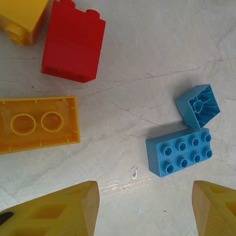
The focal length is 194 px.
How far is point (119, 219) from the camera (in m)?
0.17
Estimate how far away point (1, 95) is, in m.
0.12
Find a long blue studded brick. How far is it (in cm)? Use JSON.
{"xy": [180, 151], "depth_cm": 17.8}
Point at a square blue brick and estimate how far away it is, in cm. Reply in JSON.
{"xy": [202, 105], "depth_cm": 19.3}
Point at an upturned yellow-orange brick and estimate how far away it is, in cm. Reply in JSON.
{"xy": [33, 124], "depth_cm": 11.7}
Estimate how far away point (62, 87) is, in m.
0.14
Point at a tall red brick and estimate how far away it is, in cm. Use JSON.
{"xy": [74, 42], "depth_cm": 11.4}
